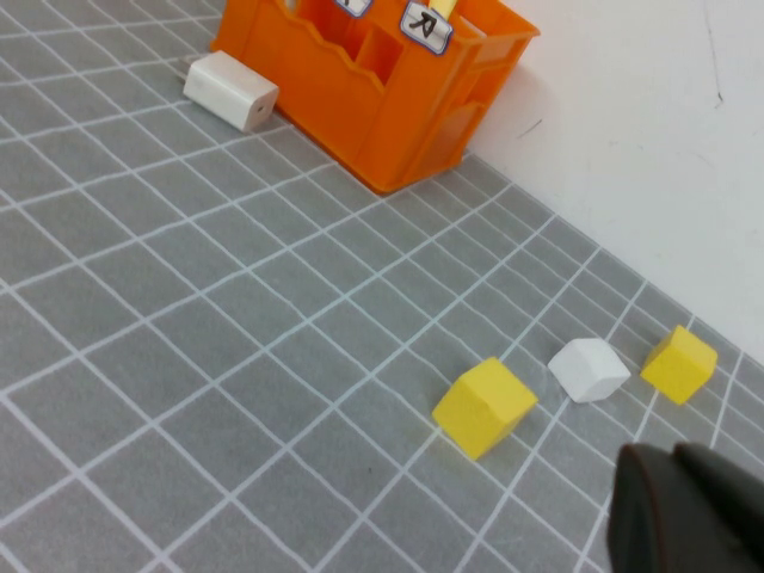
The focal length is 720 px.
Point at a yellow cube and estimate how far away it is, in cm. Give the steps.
Position in the image: (486, 402)
Endpoints: (452, 437), (514, 375)
Size in the image = sqrt((514 - 452)^2 + (437 - 375)^2) = 88 px
Real size ≈ 4.8 cm
Distance from the camera = focal length * real size / size in the image = 720 * 4.8 / 88 = 39.3 cm
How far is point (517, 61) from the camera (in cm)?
62.8
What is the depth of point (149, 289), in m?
0.380
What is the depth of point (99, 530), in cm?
28.0
